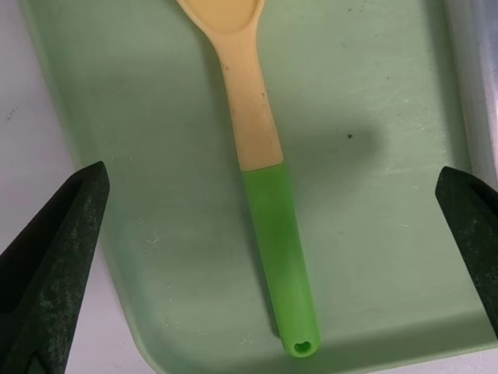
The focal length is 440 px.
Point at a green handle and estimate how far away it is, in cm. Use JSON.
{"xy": [266, 181], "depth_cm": 14.0}
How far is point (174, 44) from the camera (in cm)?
13.9
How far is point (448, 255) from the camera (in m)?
0.163
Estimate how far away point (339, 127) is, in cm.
14.8
